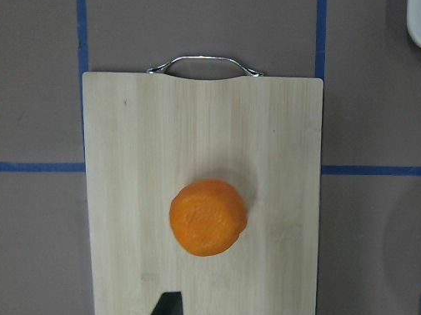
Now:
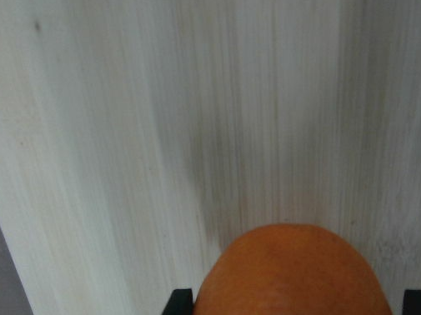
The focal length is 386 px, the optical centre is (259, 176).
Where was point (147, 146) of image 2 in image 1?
[164, 147]
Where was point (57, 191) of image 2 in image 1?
[124, 164]
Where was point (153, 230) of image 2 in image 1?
[161, 184]
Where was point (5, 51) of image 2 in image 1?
[119, 109]
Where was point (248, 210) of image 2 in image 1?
[201, 176]
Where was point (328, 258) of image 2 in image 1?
[227, 186]
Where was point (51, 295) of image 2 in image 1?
[107, 217]
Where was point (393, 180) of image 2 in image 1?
[255, 166]
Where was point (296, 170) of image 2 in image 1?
[220, 160]
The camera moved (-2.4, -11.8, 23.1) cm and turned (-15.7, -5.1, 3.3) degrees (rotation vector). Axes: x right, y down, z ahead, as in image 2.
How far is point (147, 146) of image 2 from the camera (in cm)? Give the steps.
In image 1: (164, 147)
Lens distortion: small
Corrected for the turn = (164, 147) rotated by (15.7, 5.1, -3.3) degrees = (191, 42)
Shift in y = 42 - 146 = -104 px
Pixels from centre = 42 - 176 = -134 px
Depth = (focal length · move down - pixels from centre · move ahead) / shift = (386 · (-11.8) - (-134) · 23.1) / (-104) = (-4554.8 - (-3095.4)) / (-104) = -1459.4 / (-104) = 14.0 cm
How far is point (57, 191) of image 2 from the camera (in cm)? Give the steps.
In image 1: (124, 164)
Lens distortion: small
Corrected for the turn = (124, 164) rotated by (15.7, 5.1, -3.3) degrees = (153, 63)
Shift in y = 63 - 191 = -128 px
Pixels from centre = 63 - 176 = -113 px
Depth = (focal length · move down - pixels from centre · move ahead) / shift = (386 · (-11.8) - (-113) · 23.1) / (-128) = (-4554.8 - (-2610.3)) / (-128) = -1944.5 / (-128) = 15.2 cm
